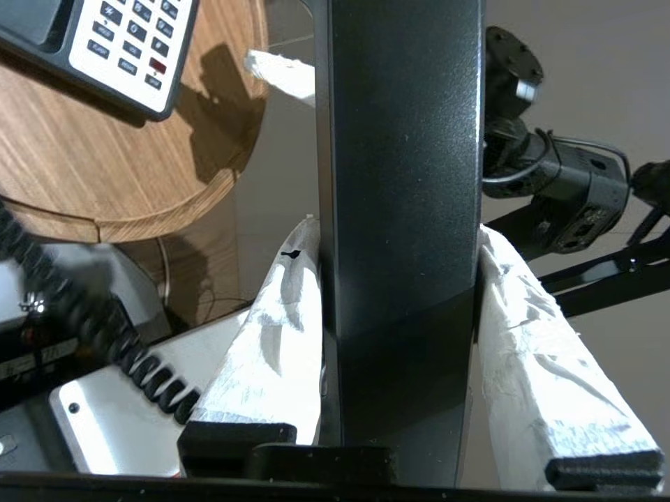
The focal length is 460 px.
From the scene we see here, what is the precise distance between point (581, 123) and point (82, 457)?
97.4 cm

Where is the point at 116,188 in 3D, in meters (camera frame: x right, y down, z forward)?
(-0.167, -0.048, 0.358)

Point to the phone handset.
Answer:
[398, 140]

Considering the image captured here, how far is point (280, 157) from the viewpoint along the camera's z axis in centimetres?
125.7

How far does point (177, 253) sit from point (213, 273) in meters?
0.14

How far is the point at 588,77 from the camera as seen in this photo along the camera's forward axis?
878 mm

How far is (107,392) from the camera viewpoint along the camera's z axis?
17.44 inches

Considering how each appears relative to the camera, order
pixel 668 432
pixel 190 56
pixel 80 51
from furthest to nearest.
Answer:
pixel 668 432 > pixel 190 56 > pixel 80 51

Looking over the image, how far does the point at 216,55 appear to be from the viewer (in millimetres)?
441

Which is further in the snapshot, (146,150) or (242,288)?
(242,288)

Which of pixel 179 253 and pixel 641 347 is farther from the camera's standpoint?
pixel 179 253

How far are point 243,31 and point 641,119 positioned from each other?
77.6 centimetres

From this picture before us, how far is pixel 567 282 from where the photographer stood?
328mm

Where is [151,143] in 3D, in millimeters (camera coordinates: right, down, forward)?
(-152, -89, 386)

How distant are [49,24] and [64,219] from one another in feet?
0.40

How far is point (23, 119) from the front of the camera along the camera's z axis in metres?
0.30

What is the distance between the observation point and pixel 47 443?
414 mm

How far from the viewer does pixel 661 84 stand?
2.696ft
